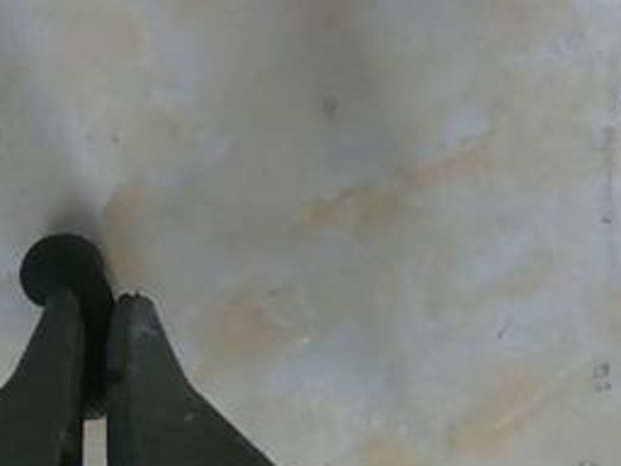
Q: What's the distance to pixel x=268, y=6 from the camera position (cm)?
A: Maybe 15.2 cm.
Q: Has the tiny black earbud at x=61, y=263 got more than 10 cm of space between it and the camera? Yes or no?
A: yes
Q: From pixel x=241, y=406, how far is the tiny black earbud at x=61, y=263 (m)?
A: Somewhere around 0.037 m.
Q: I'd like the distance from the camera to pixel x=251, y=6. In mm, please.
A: Somewhere near 152 mm.
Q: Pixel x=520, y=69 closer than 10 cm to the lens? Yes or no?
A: no
